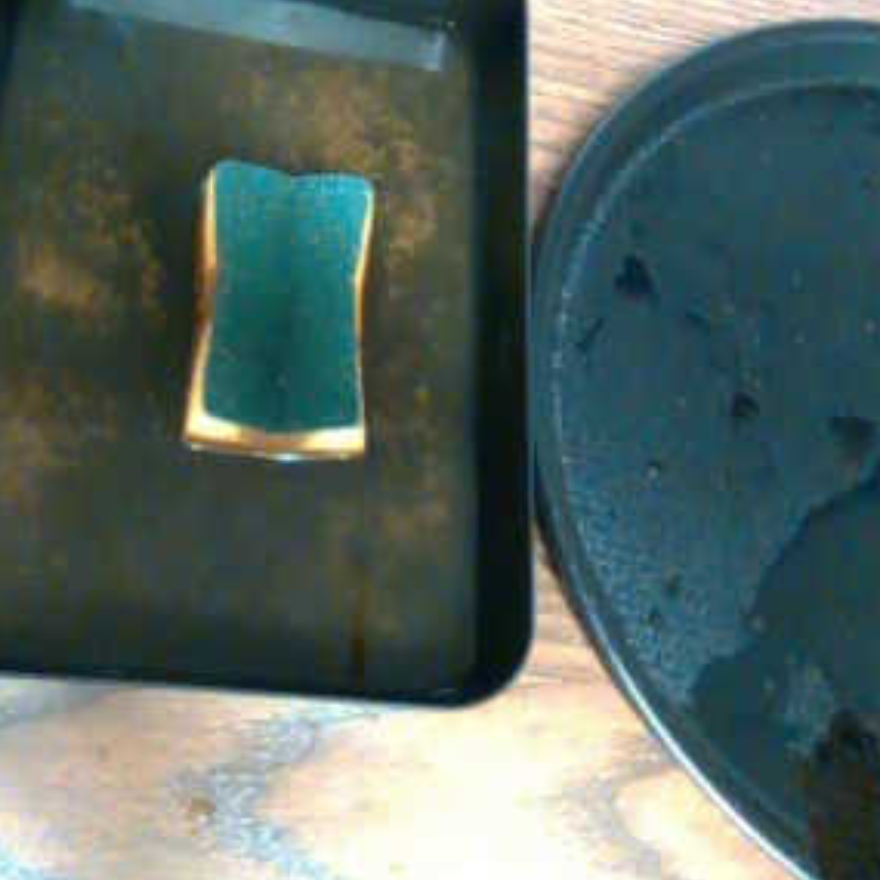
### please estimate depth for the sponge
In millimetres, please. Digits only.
316

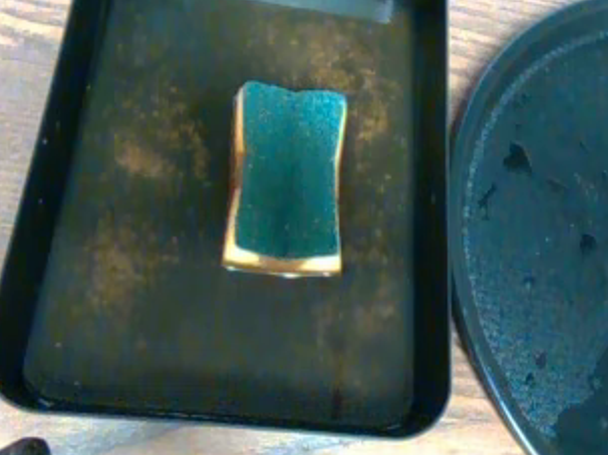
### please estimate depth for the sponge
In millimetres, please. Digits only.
313

